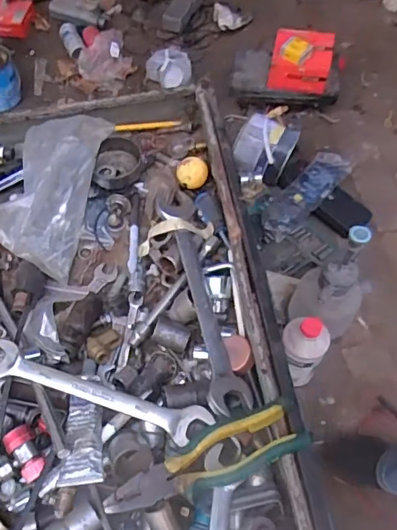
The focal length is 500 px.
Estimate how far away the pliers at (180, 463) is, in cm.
45.8
